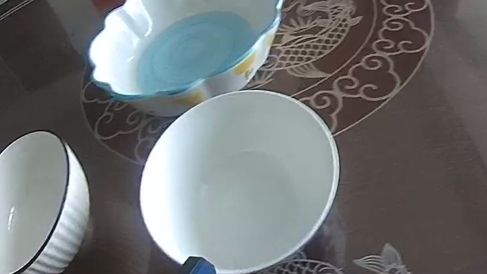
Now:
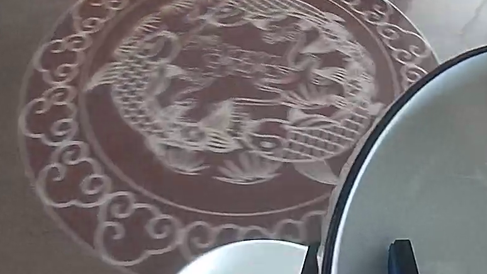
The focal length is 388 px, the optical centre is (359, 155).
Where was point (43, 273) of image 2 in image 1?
[94, 184]
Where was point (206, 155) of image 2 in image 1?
hidden
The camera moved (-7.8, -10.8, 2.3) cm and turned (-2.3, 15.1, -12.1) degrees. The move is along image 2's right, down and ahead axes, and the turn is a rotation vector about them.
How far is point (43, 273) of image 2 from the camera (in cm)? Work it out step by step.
Match in image 1: (94, 184)
Lens distortion: too large to triangulate
Depth ≈ 16.8 cm
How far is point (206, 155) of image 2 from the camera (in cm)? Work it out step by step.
Match in image 1: hidden, so can't triangulate
Depth ≈ 24.3 cm
